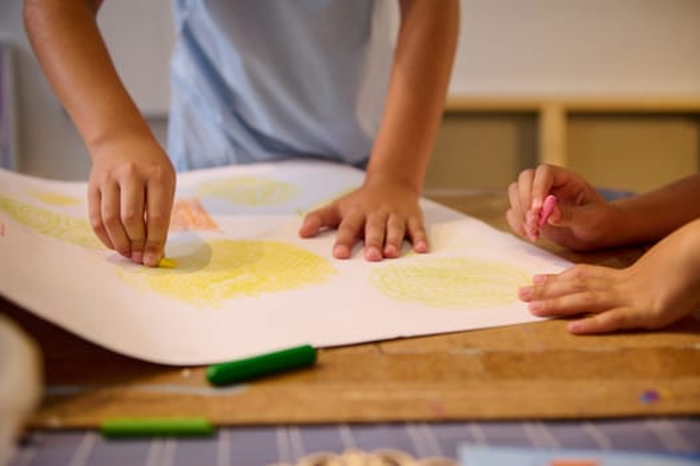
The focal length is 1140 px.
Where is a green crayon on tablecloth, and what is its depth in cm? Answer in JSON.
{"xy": [156, 428], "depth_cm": 71.4}
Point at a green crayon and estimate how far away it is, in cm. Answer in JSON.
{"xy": [261, 365], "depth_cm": 78.2}
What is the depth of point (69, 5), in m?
1.097
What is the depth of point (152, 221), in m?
0.958
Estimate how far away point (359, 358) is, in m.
0.814
